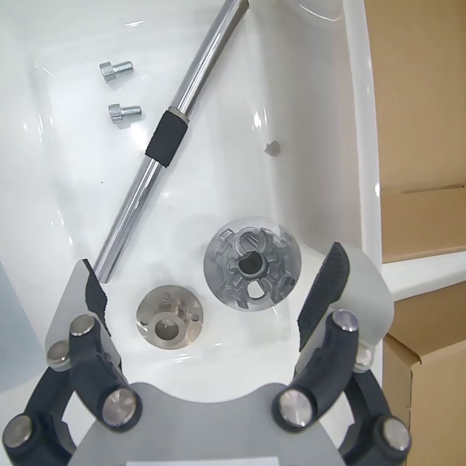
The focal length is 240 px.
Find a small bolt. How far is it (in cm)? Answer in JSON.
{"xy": [110, 71], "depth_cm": 17.2}
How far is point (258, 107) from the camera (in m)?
0.184
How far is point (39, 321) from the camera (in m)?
0.210
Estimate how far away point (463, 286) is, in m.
0.206
